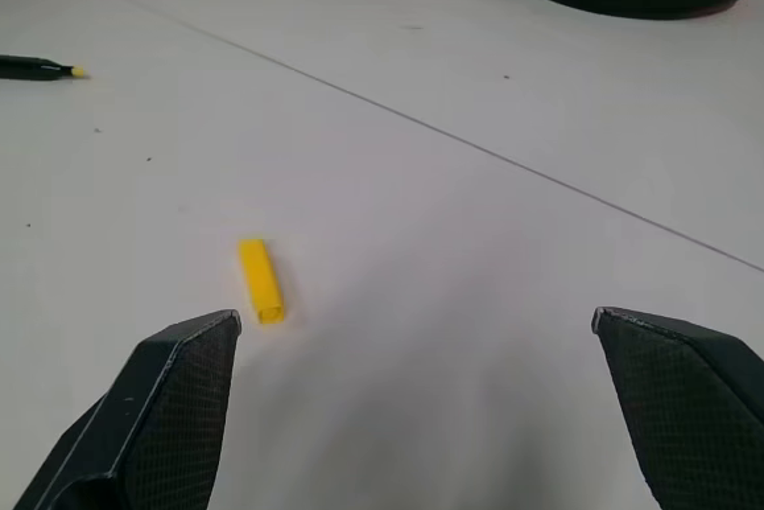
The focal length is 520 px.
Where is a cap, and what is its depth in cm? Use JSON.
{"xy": [259, 278], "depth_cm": 16.9}
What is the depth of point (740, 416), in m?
0.065
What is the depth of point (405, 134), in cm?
24.0
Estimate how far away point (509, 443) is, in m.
0.138
